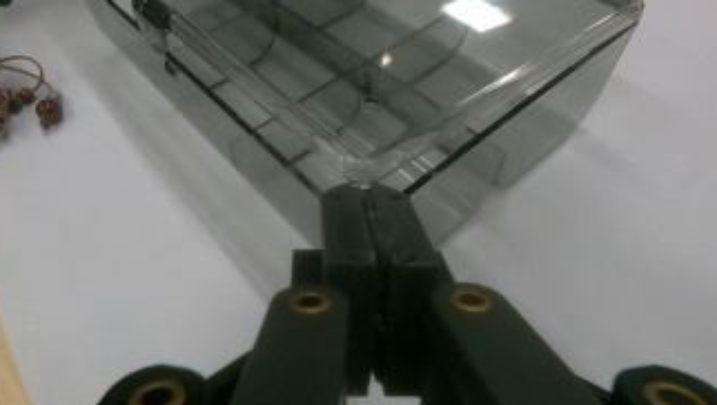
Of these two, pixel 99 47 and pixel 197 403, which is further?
pixel 99 47

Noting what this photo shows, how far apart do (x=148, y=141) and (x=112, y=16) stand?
52 mm

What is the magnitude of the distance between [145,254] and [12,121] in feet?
0.340

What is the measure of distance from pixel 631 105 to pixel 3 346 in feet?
0.835

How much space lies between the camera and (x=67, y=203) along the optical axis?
172mm

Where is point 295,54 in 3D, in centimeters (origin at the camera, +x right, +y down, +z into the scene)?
(-2.8, -6.5, 21.0)

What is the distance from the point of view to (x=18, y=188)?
17.6 centimetres

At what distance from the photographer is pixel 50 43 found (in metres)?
0.231

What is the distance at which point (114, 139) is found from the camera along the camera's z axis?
19.2cm

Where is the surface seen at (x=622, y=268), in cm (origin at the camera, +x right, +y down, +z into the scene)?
(8.3, 2.1, 16.0)

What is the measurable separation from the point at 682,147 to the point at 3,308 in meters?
0.246

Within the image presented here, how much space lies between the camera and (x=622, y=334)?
0.148 metres

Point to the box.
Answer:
[346, 45]

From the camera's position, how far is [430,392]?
74 mm

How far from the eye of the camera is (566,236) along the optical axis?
167 mm

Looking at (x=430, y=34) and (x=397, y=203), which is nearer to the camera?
(x=397, y=203)

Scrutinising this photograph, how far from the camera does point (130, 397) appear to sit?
54mm
